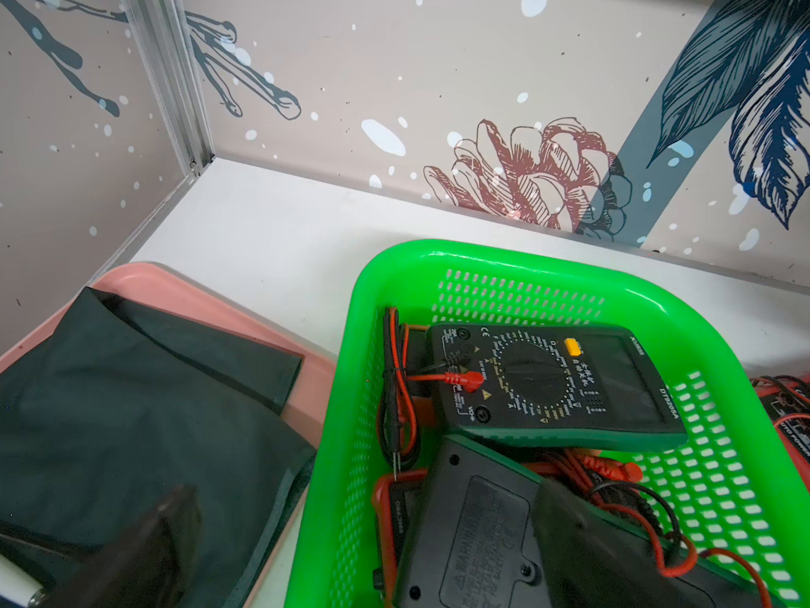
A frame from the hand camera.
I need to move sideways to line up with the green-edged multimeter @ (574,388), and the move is 14.0 cm to the right.
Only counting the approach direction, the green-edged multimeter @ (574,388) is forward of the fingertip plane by 12.4 cm.
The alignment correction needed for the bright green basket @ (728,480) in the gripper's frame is 22.4 cm to the right and 10.5 cm down.
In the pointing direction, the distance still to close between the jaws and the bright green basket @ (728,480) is 8.4 cm.
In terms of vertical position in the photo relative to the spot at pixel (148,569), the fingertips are further up.
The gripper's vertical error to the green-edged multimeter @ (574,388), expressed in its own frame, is 7.1 cm down.
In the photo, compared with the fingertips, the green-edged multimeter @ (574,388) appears higher.
